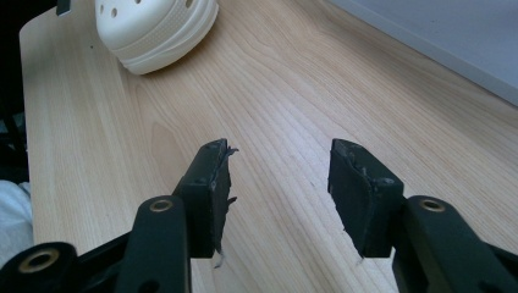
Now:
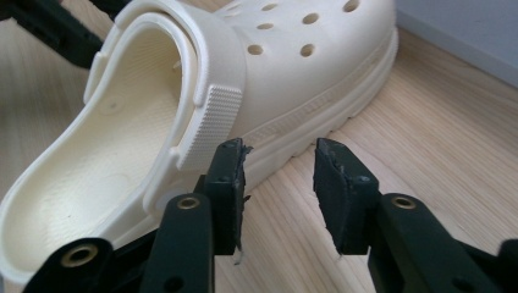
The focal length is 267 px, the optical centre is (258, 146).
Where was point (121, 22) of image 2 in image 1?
moved
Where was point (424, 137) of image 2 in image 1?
[383, 111]
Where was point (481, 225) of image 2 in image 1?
[421, 177]
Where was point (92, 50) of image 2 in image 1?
moved
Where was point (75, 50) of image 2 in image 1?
moved
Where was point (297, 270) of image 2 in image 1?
[272, 213]
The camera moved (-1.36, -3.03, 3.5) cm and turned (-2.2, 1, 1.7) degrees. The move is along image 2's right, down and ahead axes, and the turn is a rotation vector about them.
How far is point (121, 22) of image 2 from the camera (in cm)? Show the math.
Same point in image 1: it moved, so can't triangulate
Depth ≈ 13.2 cm
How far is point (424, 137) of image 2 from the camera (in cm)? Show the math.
Same point in image 1: (383, 111)
Lens distortion: small
Without the rotation = (383, 111) rotated by (2.2, -1, -1.7) degrees = (377, 97)
Parallax in x = 377 - 424 = -47 px
Pixels from centre = 377 - 258 = 119 px
Depth = (focal length * move right - pixels from centre * move ahead) / parallax = (267 * (-1.36) - 119 * 3.5) / (-47) = (-363.12 - 416.5) / (-47) = -779.62 / (-47) = 16.6 cm
